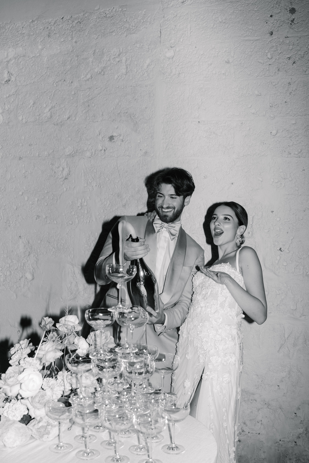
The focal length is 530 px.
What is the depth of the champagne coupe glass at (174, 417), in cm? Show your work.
Edges: (176, 400), (176, 454)
Physical span ≈ 17.3 cm
Span in pixels = 454 − 400 = 54 px
Depth = focal length × physical span ÷ span in pixels = 530 × 17.3 ÷ 54 = 169.8 cm
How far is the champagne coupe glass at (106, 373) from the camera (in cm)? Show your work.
Edges: (106, 357), (106, 399)
Physical span ≈ 13.0 cm
Span in pixels = 399 − 357 = 42 px
Depth = focal length × physical span ÷ span in pixels = 530 × 13.0 ÷ 42 = 164.0 cm
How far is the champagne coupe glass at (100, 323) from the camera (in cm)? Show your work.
Edges: (99, 308), (99, 357)
Physical span ≈ 16.2 cm
Span in pixels = 357 − 308 = 49 px
Depth = focal length × physical span ÷ span in pixels = 530 × 16.2 ÷ 49 = 175.2 cm
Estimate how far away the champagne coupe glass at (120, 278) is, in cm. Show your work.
Edges: (120, 264), (120, 310)
Physical span ≈ 15.3 cm
Span in pixels = 310 − 264 = 46 px
Depth = focal length × physical span ÷ span in pixels = 530 × 15.3 ÷ 46 = 176.3 cm
